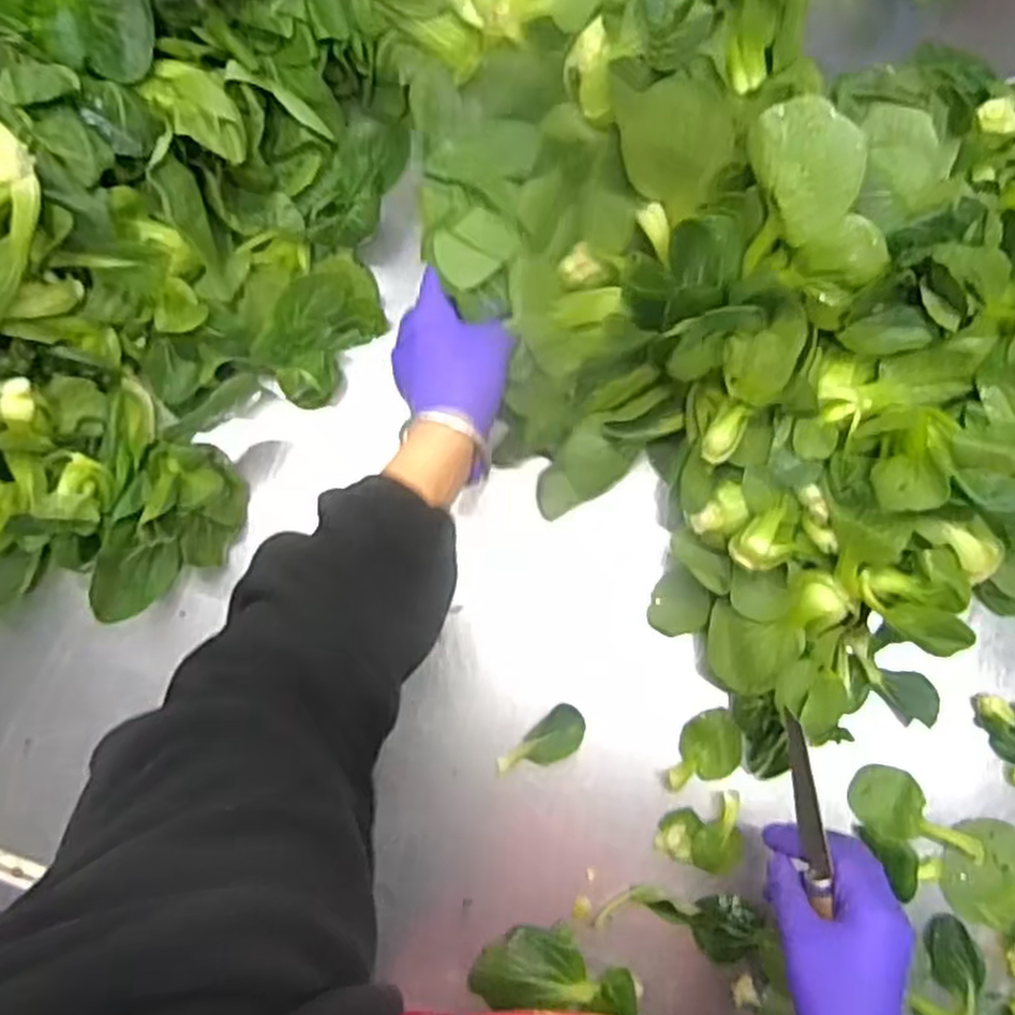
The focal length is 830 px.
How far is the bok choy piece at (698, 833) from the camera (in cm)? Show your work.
Edges: (654, 839), (743, 839)
Physical size ≈ 6.5 cm
Size in pixels = 743 - 654 = 89 px
Distance from the camera = focal length * physical size / size in pixels = 830 * 6.5 / 89 = 60.6 cm
